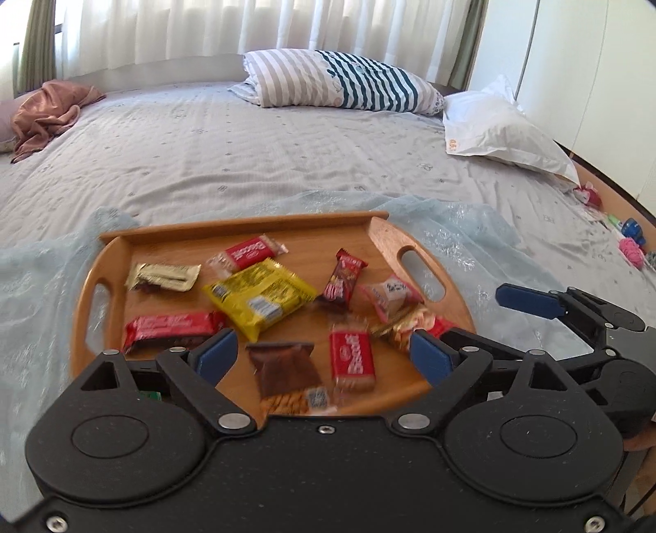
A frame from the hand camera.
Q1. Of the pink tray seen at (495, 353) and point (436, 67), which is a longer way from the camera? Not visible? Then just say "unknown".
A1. unknown

Q2. In this picture, how far from the camera is point (469, 46)? Answer in cm. Digits only.
A2. 131.8

Q3. Camera-to-yellow packet seen at (260, 297) range? Answer in cm. Digits only. Not visible? Then just say "unknown".
A3. 26.3

Q4. Find the real distance, not the image one, between the red Biscoff bar seen at (353, 354) and point (144, 159). Answer in cm. Digits only. Not visible? Then just say "unknown".
A4. 52.8

